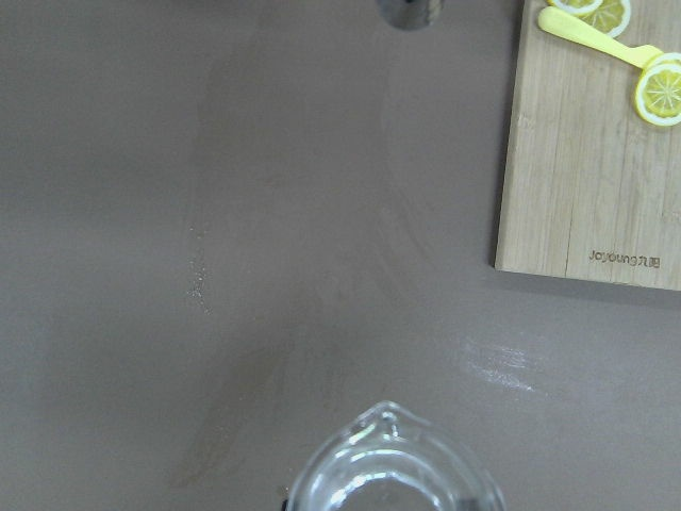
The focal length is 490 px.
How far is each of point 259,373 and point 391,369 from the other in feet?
0.420

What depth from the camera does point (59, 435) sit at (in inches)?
18.28

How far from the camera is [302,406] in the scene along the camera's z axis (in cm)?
47.7

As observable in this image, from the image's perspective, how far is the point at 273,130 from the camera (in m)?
0.478

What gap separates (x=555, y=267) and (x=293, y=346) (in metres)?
0.264

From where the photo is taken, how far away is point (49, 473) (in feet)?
1.520

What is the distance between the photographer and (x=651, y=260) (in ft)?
1.559

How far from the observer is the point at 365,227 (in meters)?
0.481

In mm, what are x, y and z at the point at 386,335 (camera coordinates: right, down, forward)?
(44, 80, 481)

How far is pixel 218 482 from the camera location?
471 millimetres

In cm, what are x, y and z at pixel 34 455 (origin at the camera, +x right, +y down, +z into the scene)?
(-29.0, 19.0, 46.3)

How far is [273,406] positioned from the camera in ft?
1.559

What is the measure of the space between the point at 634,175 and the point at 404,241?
0.756ft

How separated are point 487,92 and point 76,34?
403 mm

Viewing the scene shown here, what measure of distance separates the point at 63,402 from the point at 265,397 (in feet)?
0.625

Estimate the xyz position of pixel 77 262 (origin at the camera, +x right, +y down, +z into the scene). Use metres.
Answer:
(-0.251, 0.008, 0.467)

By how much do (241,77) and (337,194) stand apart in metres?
0.147

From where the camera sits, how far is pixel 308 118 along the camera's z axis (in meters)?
0.480
